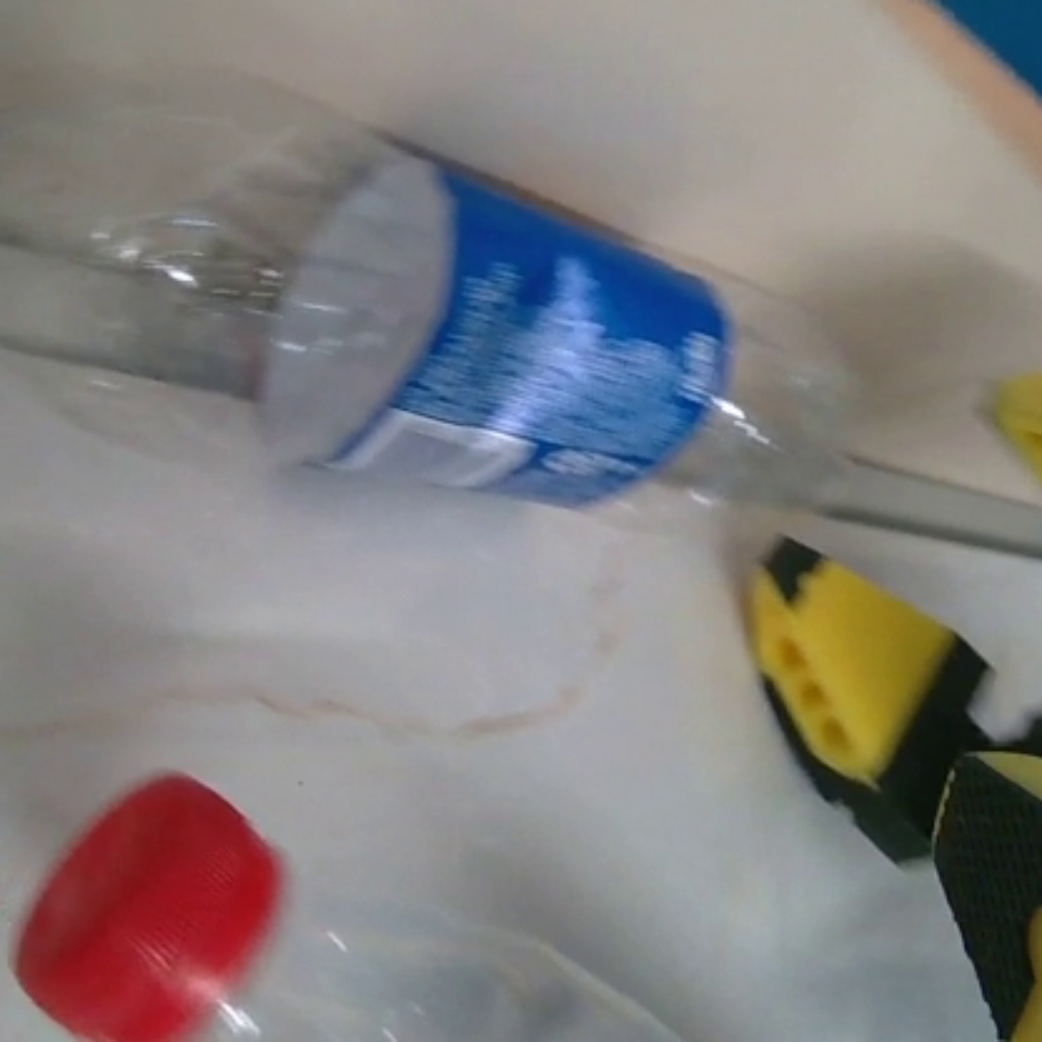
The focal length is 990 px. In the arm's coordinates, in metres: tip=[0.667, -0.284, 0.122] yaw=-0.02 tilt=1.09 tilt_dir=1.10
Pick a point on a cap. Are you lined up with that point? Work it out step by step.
Cap: at (151, 918)
Going straight down, the gripper lands at: (211, 842)
Error right in the image: about -0.006 m
Error up in the image: about -0.009 m
Image right, in the arm's axes = (cos(yaw), sin(yaw)) = (cos(-0.02), sin(-0.02)) = (1.000, -0.020)
Image up, in the arm's axes = (-sin(yaw), cos(yaw)) = (0.020, 1.000)
Move = error right * image right + error up * image up = -0.006 * (1.000, -0.020) + (-0.009) * (0.020, 1.000) = (-0.006, -0.009) m
Goal = tip + move = (0.667, -0.284) + (-0.006, -0.009) = (0.661, -0.293) m
Length of the move = sqrt((-0.006)^2 + (-0.009)^2) = 0.011 m
Lined up (within 0.02 m)? 0.011 < 0.02, so yes
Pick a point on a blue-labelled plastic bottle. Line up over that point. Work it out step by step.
Blue-labelled plastic bottle: at (201, 246)
Going straight down, the gripper lands at: (211, 842)
Error right in the image: about -0.011 m
Error up in the image: about 0.092 m
Image right, in the arm's axes = (cos(yaw), sin(yaw)) = (cos(-0.02), sin(-0.02)) = (1.000, -0.020)
Image up, in the arm's axes = (-sin(yaw), cos(yaw)) = (0.020, 1.000)
Move = error right * image right + error up * image up = -0.011 * (1.000, -0.020) + 0.092 * (0.020, 1.000) = (-0.009, 0.092) m
Goal = tip + move = (0.667, -0.284) + (-0.009, 0.092) = (0.658, -0.192) m
Length of the move = sqrt((-0.009)^2 + 0.092^2) = 0.092 m
Lined up already (within 0.02 m)? 0.092 >= 0.02, so no
